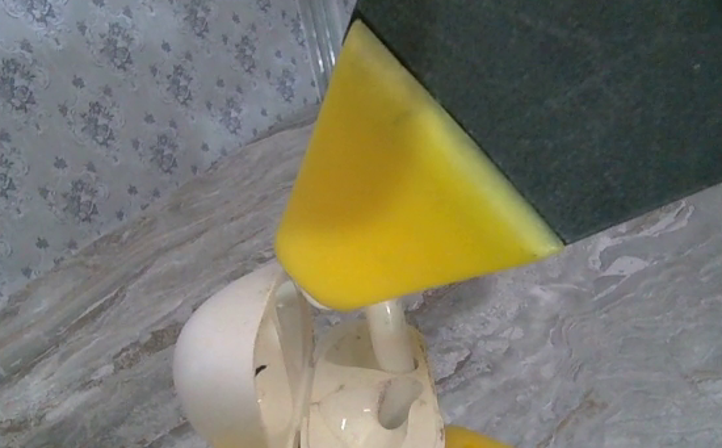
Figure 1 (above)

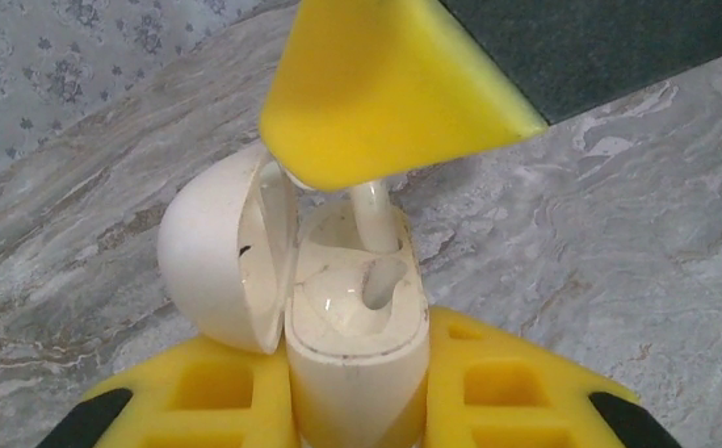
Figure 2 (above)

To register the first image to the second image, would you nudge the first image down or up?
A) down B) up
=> B
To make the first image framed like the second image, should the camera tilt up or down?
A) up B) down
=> B
